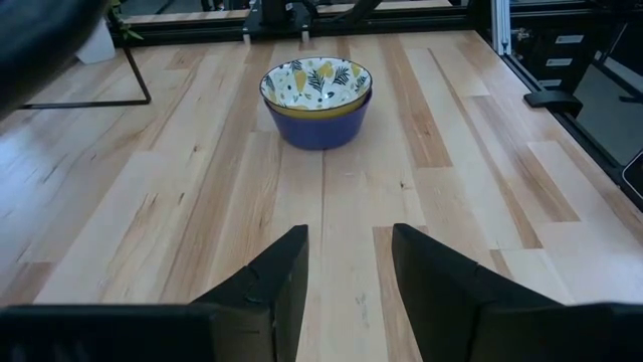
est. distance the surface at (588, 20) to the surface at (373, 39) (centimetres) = 37.8
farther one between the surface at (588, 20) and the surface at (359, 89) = surface at (588, 20)
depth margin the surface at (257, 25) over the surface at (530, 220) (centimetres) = 31.3
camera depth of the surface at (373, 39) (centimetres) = 58.1
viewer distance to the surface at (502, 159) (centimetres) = 33.5
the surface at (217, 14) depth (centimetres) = 68.1
